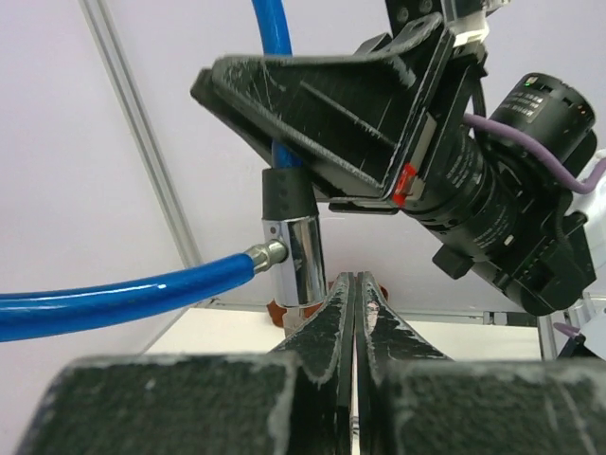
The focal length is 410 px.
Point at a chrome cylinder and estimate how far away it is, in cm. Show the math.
Position in the image: (298, 274)
Edge pixels: (290, 219), (301, 306)
Size in pixels = sqrt((301 - 290)**2 + (306 - 219)**2) = 88 px
Physical size ~ 3.7 cm
Distance = focal length * physical size / size in pixels = 410 * 3.7 / 88 = 17.2 cm
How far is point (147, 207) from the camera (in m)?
0.825
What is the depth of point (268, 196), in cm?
16.8
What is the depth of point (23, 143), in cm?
60.9
